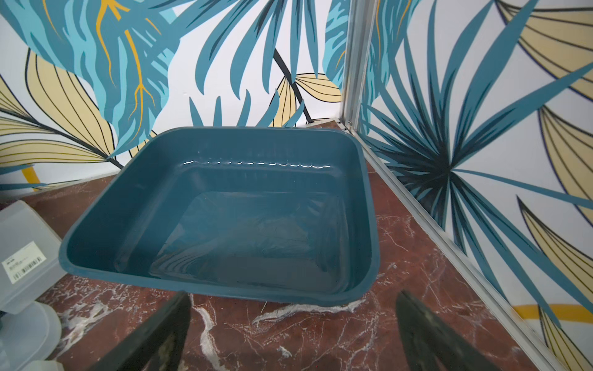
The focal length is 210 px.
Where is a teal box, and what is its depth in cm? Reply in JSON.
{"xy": [128, 209], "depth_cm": 30.8}
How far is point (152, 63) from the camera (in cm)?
36.4
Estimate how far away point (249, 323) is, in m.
0.236
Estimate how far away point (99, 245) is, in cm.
26.6
